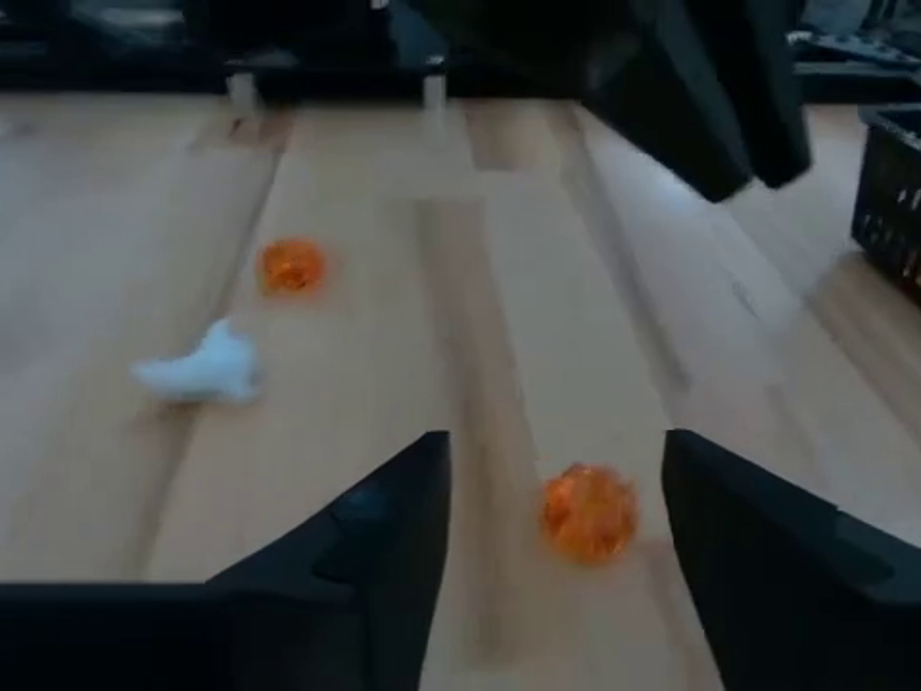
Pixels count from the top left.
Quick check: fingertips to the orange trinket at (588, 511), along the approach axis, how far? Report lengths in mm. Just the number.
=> 31
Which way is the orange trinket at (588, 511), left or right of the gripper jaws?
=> right
